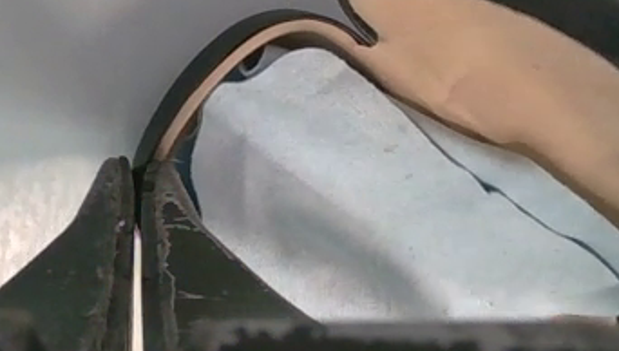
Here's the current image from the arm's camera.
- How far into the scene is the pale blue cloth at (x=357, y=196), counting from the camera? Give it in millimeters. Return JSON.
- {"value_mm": 185}
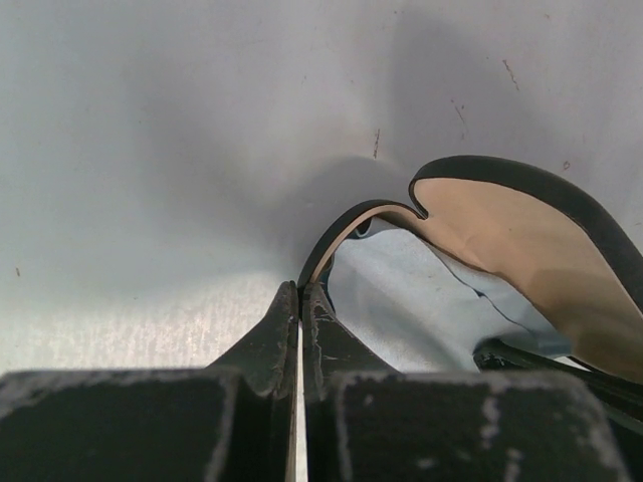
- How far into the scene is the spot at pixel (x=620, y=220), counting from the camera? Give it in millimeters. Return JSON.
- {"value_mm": 236}
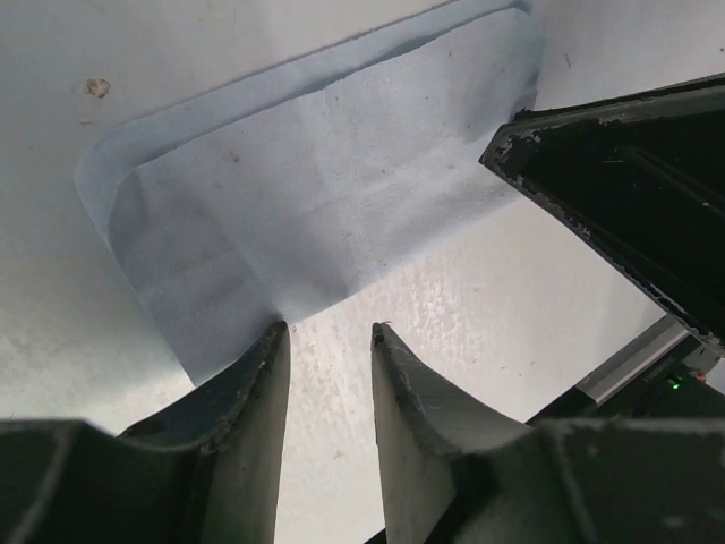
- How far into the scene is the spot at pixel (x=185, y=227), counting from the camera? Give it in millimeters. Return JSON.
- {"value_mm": 117}
